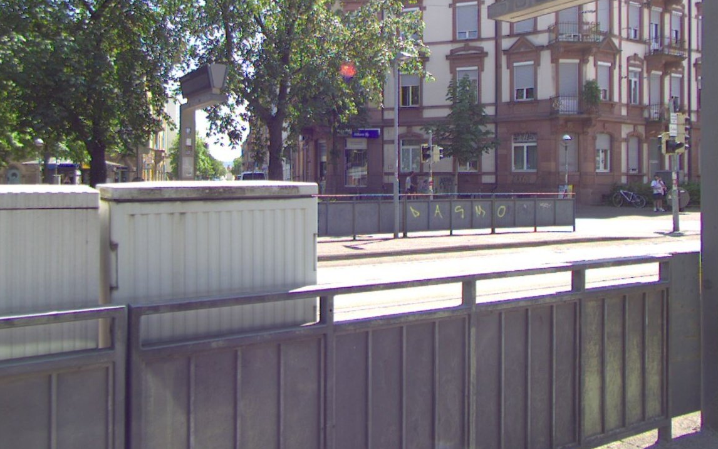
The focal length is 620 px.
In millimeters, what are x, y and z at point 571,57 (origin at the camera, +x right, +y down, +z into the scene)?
(11310, -8628, 33349)

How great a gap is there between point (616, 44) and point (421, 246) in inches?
1106

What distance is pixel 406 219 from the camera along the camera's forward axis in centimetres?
1478

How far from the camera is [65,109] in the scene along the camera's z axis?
18814mm

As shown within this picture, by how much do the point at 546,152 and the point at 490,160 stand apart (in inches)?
123

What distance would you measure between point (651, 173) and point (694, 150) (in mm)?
30617

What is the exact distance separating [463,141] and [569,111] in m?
6.05

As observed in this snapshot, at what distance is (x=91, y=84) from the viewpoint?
1916 cm

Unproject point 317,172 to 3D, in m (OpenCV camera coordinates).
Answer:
(-3.04, -3.70, 44.96)

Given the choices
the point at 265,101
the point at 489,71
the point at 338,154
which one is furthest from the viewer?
the point at 338,154

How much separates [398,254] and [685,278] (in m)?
8.30

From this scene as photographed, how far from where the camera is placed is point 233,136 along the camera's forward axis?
23.2m

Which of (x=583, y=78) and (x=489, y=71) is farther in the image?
(x=489, y=71)

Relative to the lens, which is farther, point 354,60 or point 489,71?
point 489,71

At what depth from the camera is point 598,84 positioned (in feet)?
113

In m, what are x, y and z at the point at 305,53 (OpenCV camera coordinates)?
(-1.96, -5.95, 21.96)

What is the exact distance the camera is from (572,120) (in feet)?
110

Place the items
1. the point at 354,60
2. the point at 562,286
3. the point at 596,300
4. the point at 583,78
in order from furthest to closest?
the point at 583,78
the point at 354,60
the point at 562,286
the point at 596,300

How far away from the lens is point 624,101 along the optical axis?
117 feet

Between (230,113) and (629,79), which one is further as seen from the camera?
(629,79)

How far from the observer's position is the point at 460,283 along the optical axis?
28.7 ft

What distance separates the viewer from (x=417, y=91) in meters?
36.1

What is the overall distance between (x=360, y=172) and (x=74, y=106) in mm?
26887
